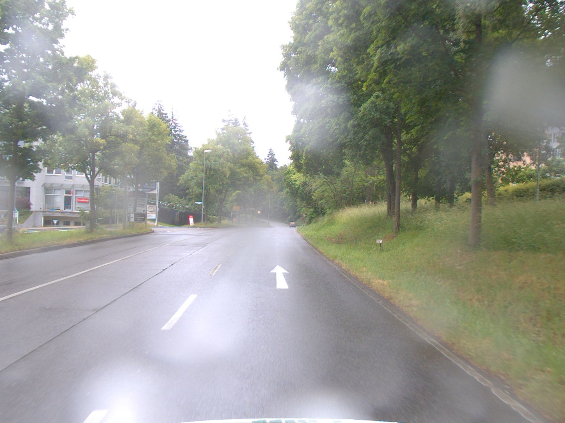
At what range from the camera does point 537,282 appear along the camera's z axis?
1043 centimetres

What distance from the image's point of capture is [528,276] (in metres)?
11.1

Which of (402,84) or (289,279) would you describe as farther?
(402,84)

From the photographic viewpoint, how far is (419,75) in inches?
613

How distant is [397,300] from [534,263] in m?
3.45

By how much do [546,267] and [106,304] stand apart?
26.8ft

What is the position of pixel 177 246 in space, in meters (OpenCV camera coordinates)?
(-4.35, 1.41, 23.59)

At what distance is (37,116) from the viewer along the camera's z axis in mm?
20993

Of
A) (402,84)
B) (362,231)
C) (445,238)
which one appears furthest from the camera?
(362,231)

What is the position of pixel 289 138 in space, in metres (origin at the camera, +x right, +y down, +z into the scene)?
(0.41, -4.14, 33.66)

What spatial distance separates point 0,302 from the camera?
8.80 m

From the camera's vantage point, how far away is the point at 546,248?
11902 millimetres

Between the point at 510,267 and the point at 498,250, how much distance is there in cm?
200

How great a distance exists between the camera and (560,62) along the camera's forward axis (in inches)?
554

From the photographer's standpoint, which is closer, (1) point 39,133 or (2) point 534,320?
(2) point 534,320

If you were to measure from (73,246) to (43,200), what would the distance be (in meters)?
50.4

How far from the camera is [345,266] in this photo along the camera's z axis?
16.5 meters

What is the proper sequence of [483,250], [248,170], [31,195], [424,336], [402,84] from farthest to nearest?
[248,170] → [31,195] → [402,84] → [483,250] → [424,336]

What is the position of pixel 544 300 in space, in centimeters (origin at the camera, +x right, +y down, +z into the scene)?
(427, 139, 943)

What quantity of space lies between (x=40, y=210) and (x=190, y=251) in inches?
2091

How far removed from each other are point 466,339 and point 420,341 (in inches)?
21.3

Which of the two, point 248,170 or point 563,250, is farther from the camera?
point 248,170

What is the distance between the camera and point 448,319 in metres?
8.08
